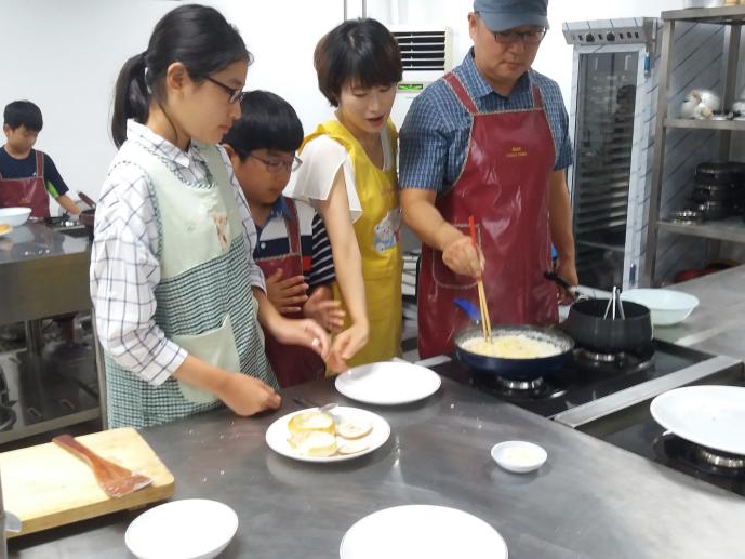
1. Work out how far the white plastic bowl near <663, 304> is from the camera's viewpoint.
About 262.0 centimetres.
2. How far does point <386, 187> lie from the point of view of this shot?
Looks like 266.6 centimetres.
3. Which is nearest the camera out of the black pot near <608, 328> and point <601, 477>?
Point <601, 477>, I think.
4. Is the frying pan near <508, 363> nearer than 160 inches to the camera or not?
Yes.
